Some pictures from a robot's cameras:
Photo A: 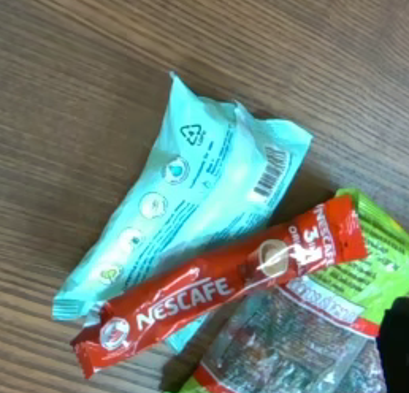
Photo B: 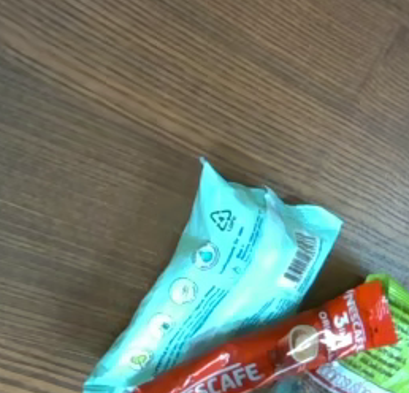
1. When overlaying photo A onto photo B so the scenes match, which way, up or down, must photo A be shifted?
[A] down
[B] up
[A] down
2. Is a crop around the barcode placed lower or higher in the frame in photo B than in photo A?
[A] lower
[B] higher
[A] lower
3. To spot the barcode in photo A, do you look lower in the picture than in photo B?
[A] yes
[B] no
[B] no
